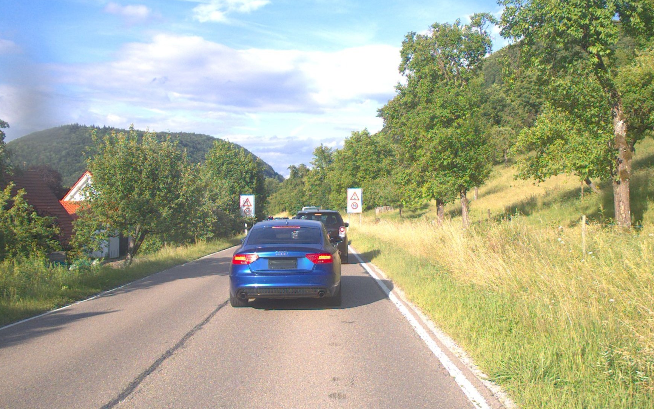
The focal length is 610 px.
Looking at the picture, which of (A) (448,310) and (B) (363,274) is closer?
(A) (448,310)

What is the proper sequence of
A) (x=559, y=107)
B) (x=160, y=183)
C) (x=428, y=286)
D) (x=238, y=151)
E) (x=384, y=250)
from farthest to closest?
(x=238, y=151), (x=160, y=183), (x=384, y=250), (x=559, y=107), (x=428, y=286)

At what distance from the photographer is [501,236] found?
1373cm

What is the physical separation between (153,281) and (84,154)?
1835cm

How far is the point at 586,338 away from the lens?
5744 millimetres

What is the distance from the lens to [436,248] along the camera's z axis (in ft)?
56.4

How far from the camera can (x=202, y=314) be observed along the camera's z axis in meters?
9.38

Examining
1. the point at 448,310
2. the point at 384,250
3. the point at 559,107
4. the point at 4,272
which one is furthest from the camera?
the point at 384,250

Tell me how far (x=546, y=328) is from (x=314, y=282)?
3524 millimetres

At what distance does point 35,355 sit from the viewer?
6.78 m

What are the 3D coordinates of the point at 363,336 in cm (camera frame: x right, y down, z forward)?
(45, 156, 755)

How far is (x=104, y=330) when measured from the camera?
8188 millimetres

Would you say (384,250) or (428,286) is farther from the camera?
(384,250)

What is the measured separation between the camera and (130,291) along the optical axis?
1306cm

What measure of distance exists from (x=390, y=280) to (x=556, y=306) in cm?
714

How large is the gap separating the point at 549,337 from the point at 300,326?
3390 millimetres

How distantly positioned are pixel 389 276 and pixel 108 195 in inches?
743

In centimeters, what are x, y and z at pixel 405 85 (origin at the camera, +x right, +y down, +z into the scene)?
(391, -563, 3025)

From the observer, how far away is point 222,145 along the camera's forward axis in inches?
2380

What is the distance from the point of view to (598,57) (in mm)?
12356

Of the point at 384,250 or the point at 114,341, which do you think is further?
the point at 384,250

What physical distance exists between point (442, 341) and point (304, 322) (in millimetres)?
2146

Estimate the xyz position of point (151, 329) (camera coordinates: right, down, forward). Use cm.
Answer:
(-239, 161, 833)
